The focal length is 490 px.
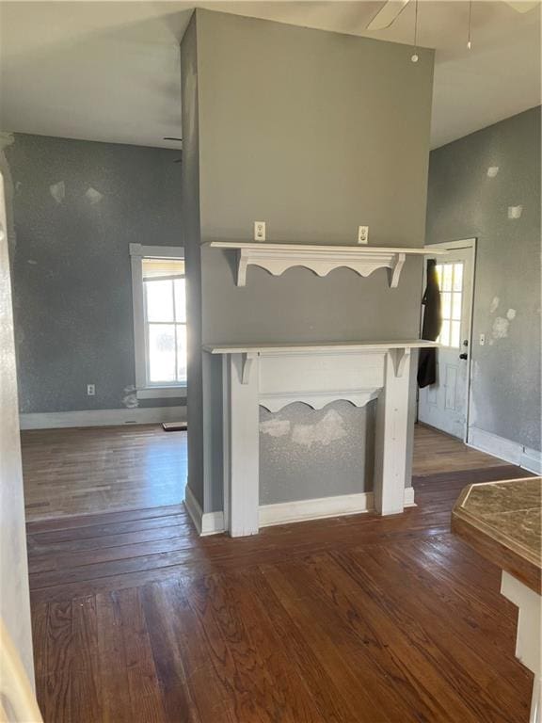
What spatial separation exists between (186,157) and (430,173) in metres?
2.98

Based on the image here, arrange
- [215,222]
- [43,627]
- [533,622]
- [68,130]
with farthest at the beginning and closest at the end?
[68,130]
[215,222]
[43,627]
[533,622]

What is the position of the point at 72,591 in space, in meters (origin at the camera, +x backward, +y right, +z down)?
(-2.24, -0.91, 1.06)

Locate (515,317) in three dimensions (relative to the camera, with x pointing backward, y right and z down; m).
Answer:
(-4.00, 2.01, -0.36)

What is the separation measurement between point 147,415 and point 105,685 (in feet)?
12.0

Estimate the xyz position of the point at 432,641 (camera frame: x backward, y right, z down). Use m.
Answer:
(-1.93, 0.64, 1.11)

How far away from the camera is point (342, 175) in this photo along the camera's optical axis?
280cm

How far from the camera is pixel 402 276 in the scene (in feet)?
9.84

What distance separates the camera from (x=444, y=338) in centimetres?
495

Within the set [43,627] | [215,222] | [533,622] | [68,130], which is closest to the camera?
[533,622]

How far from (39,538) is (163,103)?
125 inches

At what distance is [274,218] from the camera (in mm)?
2715

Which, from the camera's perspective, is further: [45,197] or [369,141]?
[45,197]

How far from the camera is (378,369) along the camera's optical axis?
9.64ft

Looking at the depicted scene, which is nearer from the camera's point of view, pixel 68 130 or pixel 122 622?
pixel 122 622

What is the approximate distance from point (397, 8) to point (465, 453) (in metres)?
3.40

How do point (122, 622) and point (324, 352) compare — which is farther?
point (324, 352)

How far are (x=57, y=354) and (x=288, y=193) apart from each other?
326 cm

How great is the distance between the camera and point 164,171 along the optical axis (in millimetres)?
5008

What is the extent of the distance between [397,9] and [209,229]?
4.38ft

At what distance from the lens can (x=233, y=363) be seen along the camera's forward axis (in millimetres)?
2590

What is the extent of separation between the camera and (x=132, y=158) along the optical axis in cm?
489

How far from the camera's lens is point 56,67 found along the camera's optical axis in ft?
10.3
